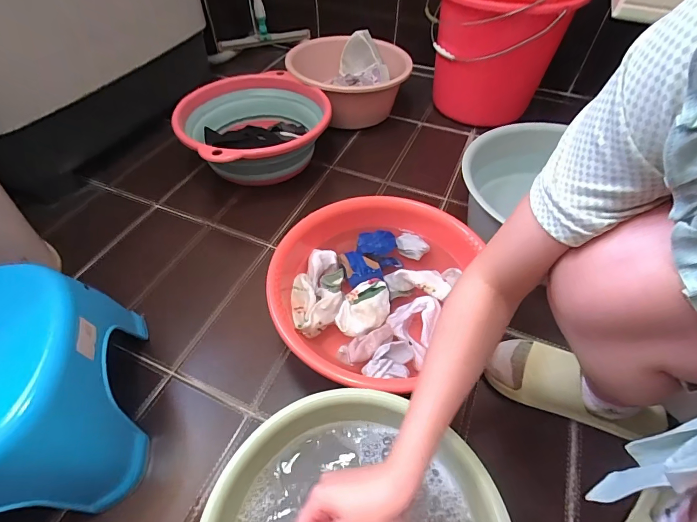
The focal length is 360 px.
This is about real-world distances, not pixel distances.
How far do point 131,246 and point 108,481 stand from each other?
1.932ft

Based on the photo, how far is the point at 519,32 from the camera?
814 millimetres

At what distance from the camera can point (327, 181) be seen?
879 mm

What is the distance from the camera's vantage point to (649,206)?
0.247m

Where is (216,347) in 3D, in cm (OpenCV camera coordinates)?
(-23.0, 15.1, 63.2)

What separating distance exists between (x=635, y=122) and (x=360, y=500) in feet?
1.193

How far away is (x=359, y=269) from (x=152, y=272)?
61.1 centimetres

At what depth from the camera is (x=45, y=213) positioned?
2.677 feet

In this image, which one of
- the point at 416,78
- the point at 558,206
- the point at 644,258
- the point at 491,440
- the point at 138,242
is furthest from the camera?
the point at 416,78

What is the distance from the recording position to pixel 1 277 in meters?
0.461

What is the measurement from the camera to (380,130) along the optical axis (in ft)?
3.427

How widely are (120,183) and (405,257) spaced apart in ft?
2.536

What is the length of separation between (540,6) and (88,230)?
3.643ft

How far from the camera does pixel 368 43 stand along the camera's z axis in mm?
1077

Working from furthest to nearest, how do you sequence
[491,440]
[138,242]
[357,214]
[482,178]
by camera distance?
[138,242]
[482,178]
[357,214]
[491,440]

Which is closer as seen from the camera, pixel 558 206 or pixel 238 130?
pixel 558 206

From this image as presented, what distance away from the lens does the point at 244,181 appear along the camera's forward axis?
85.7 cm

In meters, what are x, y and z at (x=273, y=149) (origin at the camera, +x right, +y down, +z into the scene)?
(-0.155, -0.230, 0.751)

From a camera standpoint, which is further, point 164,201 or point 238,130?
point 238,130

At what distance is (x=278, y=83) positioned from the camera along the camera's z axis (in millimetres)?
966

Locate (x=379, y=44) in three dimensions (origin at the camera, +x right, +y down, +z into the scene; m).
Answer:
(0.093, -0.653, 1.094)

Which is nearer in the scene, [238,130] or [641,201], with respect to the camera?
[641,201]

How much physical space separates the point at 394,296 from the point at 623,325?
389mm
